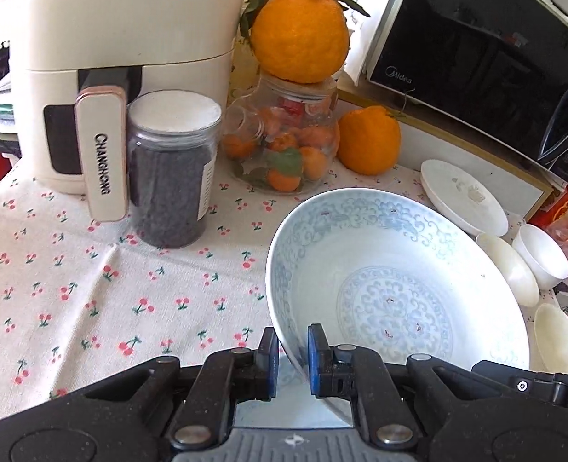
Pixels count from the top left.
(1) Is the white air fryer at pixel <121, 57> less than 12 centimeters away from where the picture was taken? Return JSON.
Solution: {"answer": false}
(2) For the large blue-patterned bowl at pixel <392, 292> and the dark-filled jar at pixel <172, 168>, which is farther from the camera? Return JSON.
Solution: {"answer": "dark-filled jar"}
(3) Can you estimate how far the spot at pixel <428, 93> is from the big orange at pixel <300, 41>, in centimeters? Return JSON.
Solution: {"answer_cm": 25.4}
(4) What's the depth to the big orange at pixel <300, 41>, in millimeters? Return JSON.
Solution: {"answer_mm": 268}
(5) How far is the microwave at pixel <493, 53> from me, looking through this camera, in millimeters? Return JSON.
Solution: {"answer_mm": 373}
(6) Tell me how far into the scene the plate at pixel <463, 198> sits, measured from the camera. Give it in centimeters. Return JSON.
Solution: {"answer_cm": 53.4}
